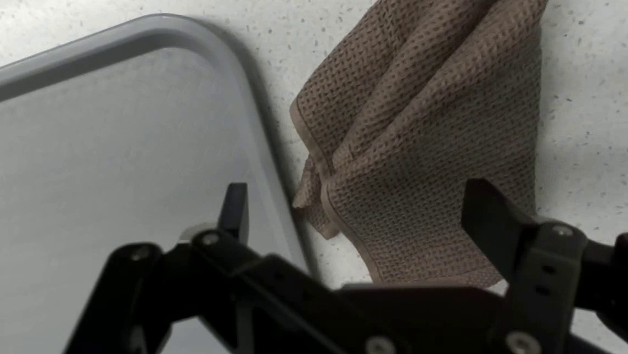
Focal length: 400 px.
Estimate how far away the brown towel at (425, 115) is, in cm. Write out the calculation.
True span ≈ 14.3 cm
Edges: (294, 101), (536, 127)
Apparent span = sqrt((536 - 294)^2 + (127 - 101)^2) = 243 px
Depth = focal length * true span / apparent span = 400 * 14.3 / 243 = 23.5 cm
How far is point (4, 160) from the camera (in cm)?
30.9
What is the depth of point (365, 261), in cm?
28.5
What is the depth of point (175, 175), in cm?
29.5
